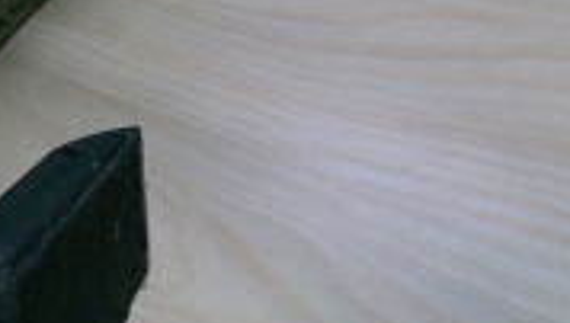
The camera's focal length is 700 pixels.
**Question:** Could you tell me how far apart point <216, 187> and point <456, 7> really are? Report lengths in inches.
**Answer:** 4.6 in.

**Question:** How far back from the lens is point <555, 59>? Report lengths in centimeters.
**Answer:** 24.0 cm.

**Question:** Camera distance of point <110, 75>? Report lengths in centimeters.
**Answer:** 32.9 cm.

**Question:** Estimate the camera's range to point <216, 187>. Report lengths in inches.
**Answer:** 10.5 in.

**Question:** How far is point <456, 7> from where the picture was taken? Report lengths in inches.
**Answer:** 10.7 in.

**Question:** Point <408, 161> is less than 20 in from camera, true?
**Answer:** Yep.

